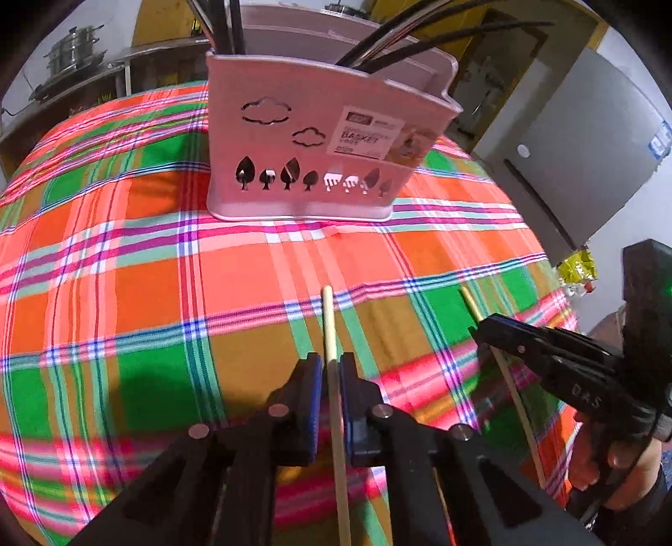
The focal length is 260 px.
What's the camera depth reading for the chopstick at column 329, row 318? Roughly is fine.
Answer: 13 centimeters.
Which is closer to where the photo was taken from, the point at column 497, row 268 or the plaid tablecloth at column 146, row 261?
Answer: The plaid tablecloth at column 146, row 261.
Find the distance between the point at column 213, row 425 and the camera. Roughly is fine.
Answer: 10 centimeters.
